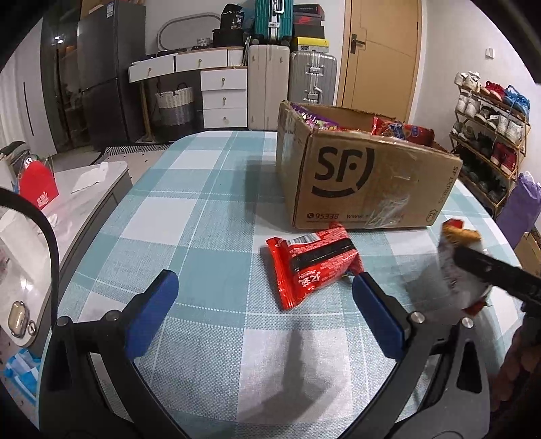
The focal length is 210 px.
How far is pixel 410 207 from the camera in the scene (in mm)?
208

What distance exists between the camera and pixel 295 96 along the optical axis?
1.564 metres

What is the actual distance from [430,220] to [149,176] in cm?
43.6

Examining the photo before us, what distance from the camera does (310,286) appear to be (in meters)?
0.158

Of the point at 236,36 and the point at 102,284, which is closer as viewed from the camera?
the point at 102,284

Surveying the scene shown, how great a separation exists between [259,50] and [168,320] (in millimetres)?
1849

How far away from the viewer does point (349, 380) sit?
0.103 m

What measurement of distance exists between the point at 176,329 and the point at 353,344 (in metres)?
0.135

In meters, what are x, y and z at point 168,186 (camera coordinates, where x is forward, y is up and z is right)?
(0.278, 0.040, -0.139)

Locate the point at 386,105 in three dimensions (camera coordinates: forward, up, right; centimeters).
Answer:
(220.5, 148.3, 167.1)

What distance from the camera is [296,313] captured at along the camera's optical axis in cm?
15.0

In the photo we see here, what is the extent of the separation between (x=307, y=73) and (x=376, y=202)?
169.3 cm

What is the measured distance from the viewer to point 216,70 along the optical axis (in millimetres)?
1427

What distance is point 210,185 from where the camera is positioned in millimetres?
283

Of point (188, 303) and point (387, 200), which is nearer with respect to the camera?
point (188, 303)

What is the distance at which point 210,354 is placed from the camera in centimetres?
11.9
